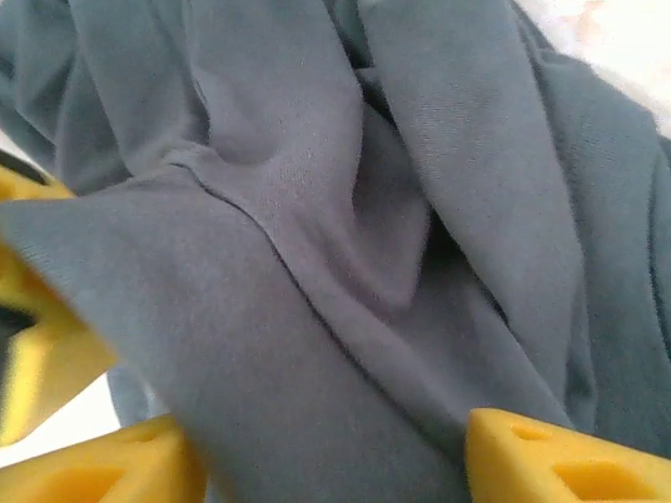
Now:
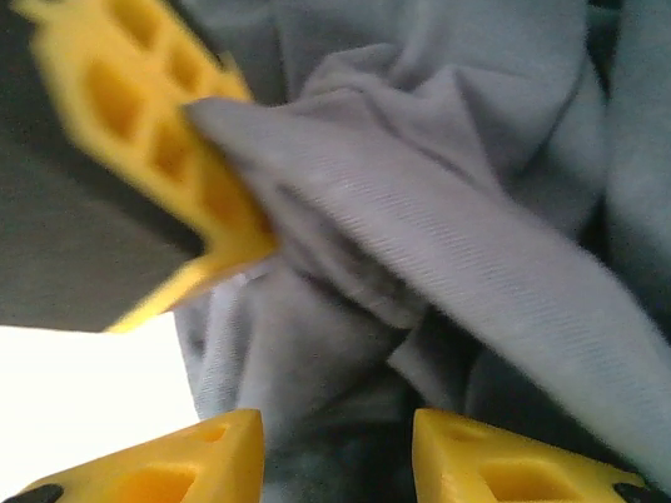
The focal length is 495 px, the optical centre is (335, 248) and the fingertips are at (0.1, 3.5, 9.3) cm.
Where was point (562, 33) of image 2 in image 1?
[346, 96]
